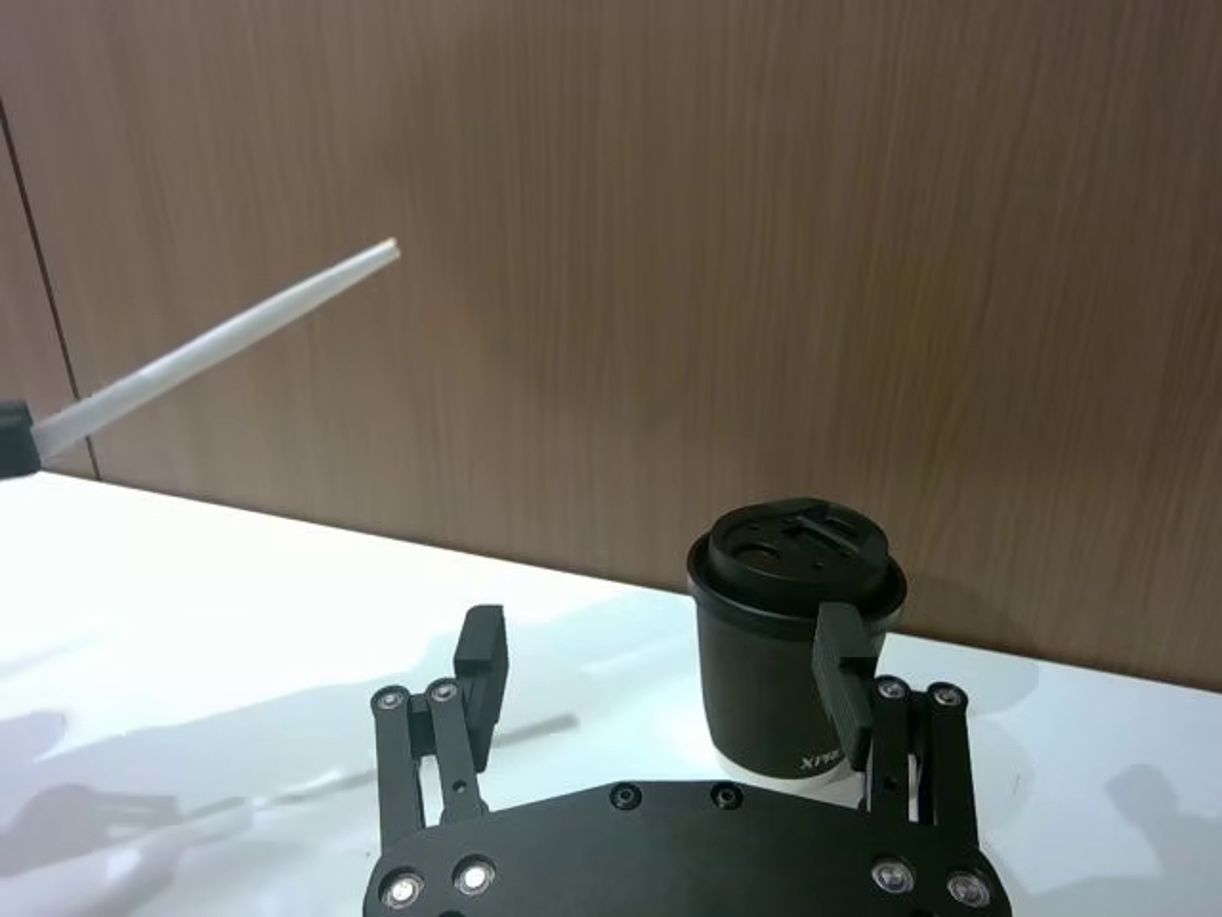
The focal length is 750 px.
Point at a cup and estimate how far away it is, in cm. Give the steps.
Position in the image: (770, 562)
Endpoints: (787, 499), (820, 774)
Size in the image = √((820 − 787)² + (774 − 499)²) = 277 px
Real size ≈ 11.7 cm
Distance = focal length × real size / size in the image = 750 × 11.7 / 277 = 31.7 cm
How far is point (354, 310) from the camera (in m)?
0.481
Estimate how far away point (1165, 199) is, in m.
0.325
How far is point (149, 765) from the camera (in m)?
0.336
